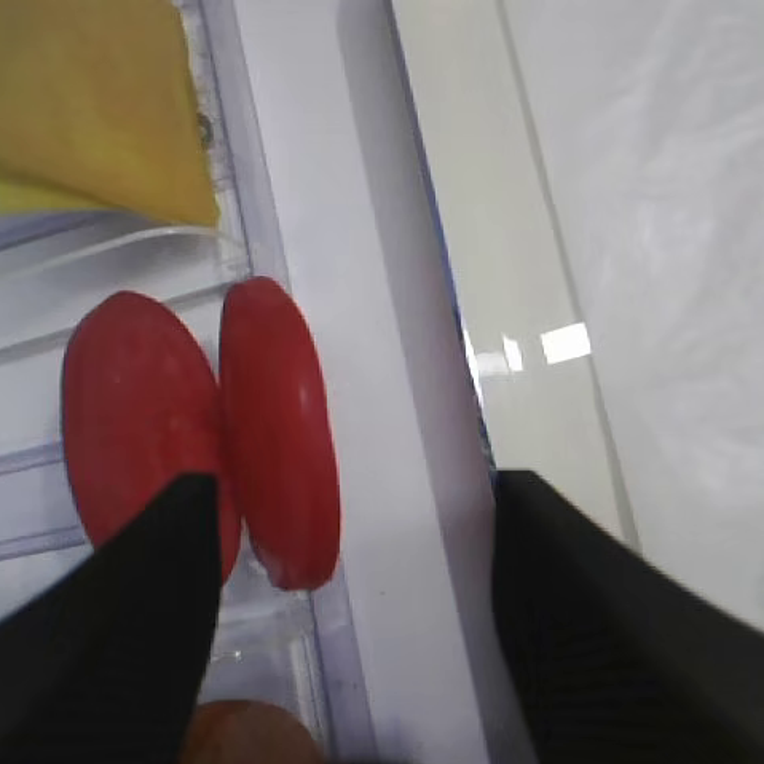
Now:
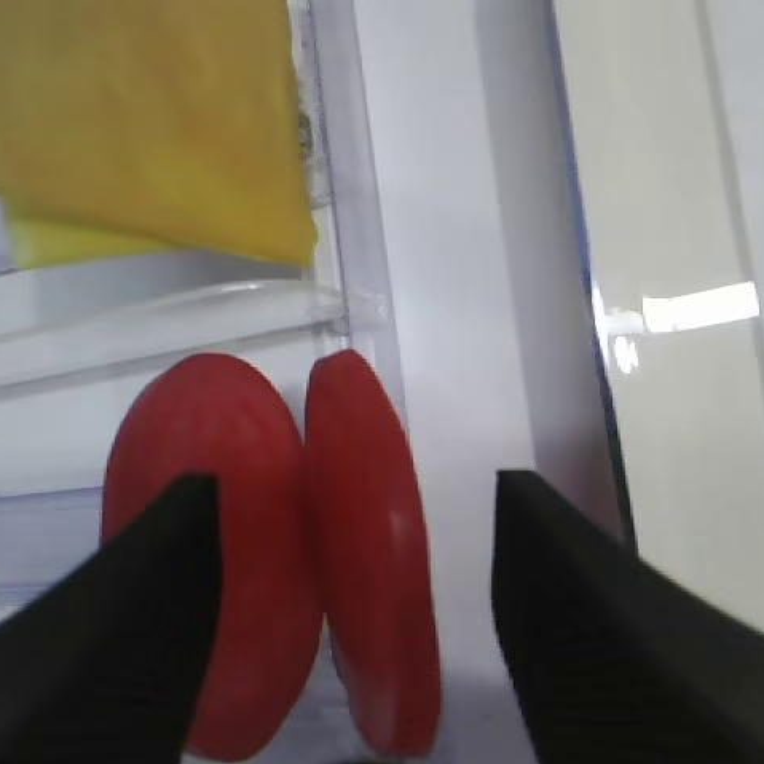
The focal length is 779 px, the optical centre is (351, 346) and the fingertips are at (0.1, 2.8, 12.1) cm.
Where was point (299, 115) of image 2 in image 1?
[198, 115]
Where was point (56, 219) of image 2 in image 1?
[8, 174]
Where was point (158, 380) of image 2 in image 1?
[90, 316]
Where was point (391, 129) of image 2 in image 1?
[277, 122]
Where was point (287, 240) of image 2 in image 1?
[194, 206]
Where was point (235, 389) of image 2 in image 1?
[156, 325]
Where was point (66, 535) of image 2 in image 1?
out of view
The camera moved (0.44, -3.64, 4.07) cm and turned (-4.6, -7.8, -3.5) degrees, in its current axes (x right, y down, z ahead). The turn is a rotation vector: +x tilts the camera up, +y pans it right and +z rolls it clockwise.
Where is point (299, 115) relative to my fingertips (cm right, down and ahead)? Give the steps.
Match in image 1: (198, 115)
Lens distortion: small
Without the rotation = (198, 115) rotated by (4.6, 7.8, 3.5) degrees = (320, 44)
Disparity in y = 44 - 115 = -71 px
Pixels from centre = 44 - 346 = -302 px
Depth = (focal length * move down - pixels from centre * move ahead) / disparity = (779 * (-3.64) - (-302) * 4.07) / (-71) = (-2835.56 - (-1229.14)) / (-71) = -1606.42 / (-71) = 22.6 cm
Right of the camera = (x - centre x) * depth / focal length = (299 - 351) * 22.6 / 779 = -1.5 cm
Down from the camera = (y - centre y) * depth / focal length = (115 - 346) * 22.6 / 779 = -6.7 cm
Offset = (right, down, depth) - fingertips = (-1.5, -6.7, 22.6) - (0.1, 2.8, 12.1) = (-1.6, -9.5, 10.5) cm
Would closing now pinch that exact spot? no
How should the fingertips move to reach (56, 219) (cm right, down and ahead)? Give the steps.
Match in image 1: (8, 174)
Lens distortion: small
Without the rotation = (8, 174) rotated by (4.6, 7.8, 3.5) degrees = (135, 100)
Disparity in y = 100 - 219 = -119 px
Pixels from centre = 100 - 346 = -246 px
Depth = (focal length * move down - pixels from centre * move ahead) / disparity = (779 * (-3.64) - (-246) * 4.07) / (-119) = (-2835.56 - (-1001.22)) / (-119) = -1834.34 / (-119) = 15.4 cm
Right of the camera = (x - centre x) * depth / focal length = (56 - 351) * 15.4 / 779 = -5.8 cm
Down from the camera = (y - centre y) * depth / focal length = (219 - 346) * 15.4 / 779 = -2.5 cm
Offset = (right, down, depth) - fingertips = (-5.8, -2.5, 15.4) - (0.1, 2.8, 12.1) = (-5.9, -5.3, 3.3) cm
Would closing now pinch that exact spot? no
